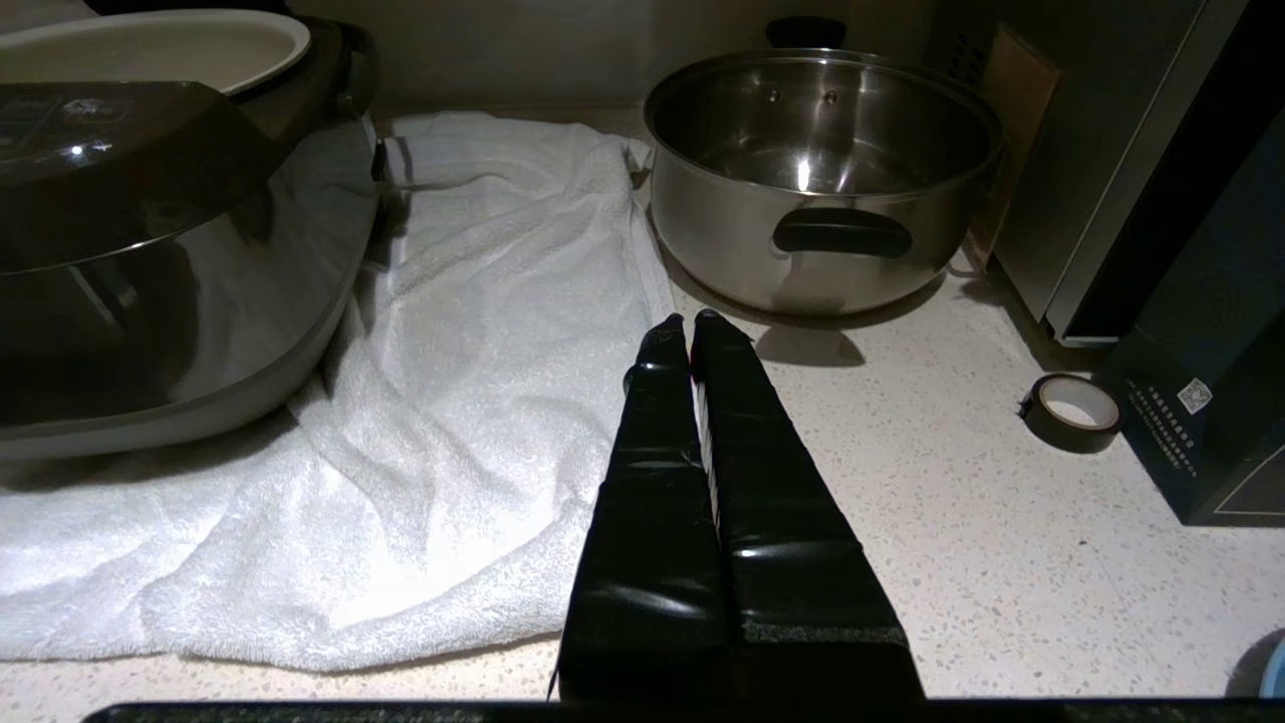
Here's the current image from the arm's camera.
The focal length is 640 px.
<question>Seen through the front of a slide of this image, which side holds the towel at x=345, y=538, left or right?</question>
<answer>Left</answer>
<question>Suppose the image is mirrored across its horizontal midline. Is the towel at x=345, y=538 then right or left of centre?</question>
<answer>Left</answer>
